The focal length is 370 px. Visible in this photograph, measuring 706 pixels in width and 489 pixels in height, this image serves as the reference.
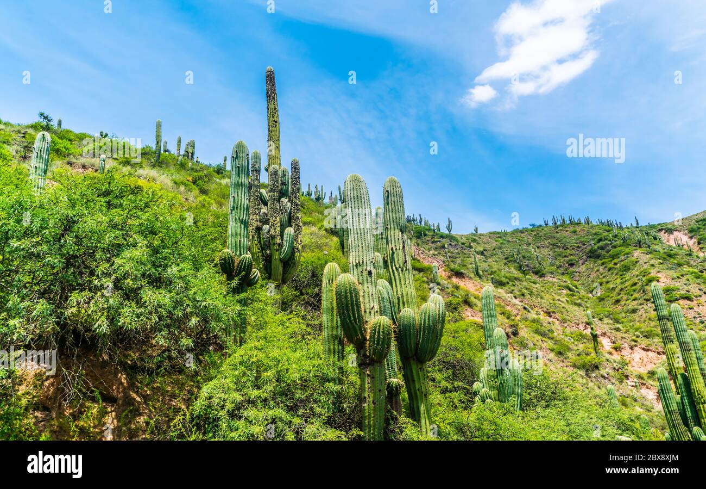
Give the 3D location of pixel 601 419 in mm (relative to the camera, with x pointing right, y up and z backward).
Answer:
(7800, -5490, -11547)

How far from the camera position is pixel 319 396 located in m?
7.69

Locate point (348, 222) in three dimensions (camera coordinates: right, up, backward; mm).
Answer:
(-86, 469, -7754)

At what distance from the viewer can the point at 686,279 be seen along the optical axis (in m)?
31.7

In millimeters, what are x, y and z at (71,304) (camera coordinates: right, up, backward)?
(-5006, -1072, -6539)

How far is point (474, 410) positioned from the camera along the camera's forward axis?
335 inches

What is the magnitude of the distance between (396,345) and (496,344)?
4395 millimetres

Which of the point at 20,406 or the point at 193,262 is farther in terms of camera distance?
the point at 193,262

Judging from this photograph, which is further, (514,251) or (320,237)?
(514,251)

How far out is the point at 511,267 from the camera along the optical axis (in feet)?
138

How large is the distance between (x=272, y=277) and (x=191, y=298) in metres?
3.96

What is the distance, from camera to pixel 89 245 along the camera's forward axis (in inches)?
277

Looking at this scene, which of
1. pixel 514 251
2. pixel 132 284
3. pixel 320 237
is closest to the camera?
pixel 132 284

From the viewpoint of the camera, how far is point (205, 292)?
8461 mm

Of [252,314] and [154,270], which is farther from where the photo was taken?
[252,314]

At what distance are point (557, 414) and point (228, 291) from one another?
9.89 meters

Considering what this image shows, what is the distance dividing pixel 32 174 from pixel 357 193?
9079 mm

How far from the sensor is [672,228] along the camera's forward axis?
154 feet

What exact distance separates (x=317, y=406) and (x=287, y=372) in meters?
0.94

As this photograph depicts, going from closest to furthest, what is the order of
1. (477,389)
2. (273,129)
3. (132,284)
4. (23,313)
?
(23,313) < (132,284) < (477,389) < (273,129)

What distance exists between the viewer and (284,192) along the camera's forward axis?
13.9 metres

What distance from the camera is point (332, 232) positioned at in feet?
83.6

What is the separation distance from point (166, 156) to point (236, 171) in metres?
22.3
